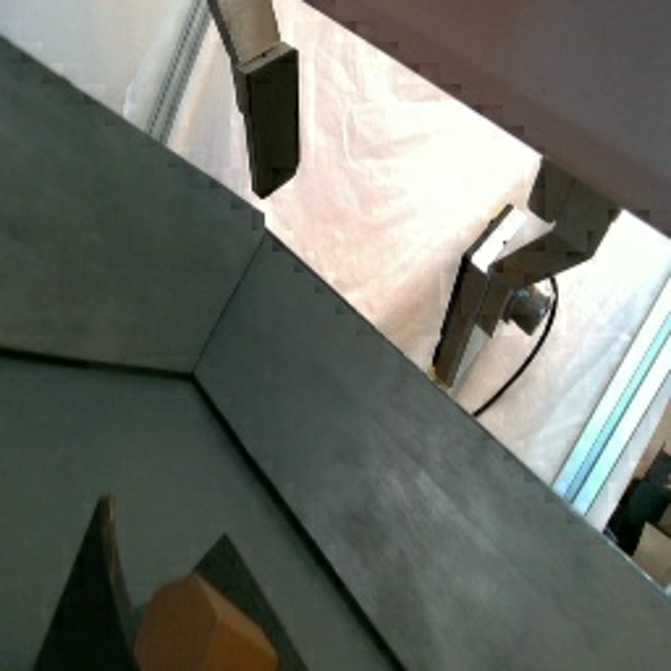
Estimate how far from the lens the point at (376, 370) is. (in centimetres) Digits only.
48.4
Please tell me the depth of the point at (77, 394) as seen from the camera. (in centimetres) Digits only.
34.9
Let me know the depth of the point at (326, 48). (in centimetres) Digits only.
78.2
